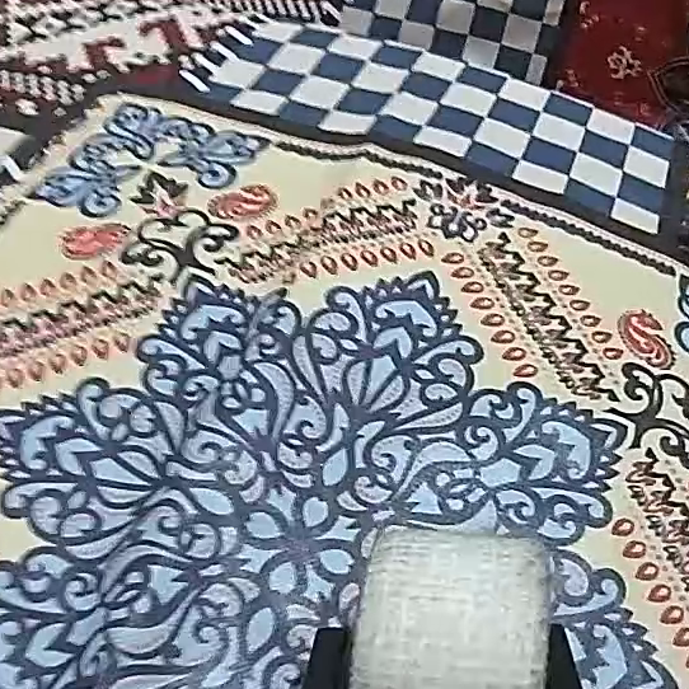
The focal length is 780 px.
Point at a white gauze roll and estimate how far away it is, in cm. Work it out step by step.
Location: (453, 609)
Opposite edges: (351, 655), (544, 674)
Size in pixels = √((544 - 351)² + (674 - 655)²) = 194 px
Actual size ≈ 2.4 cm
Depth = focal length × actual size / size in pixels = 780 × 2.4 / 194 = 9.6 cm
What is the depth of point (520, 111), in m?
0.23
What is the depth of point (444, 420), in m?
0.16
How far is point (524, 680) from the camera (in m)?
0.09
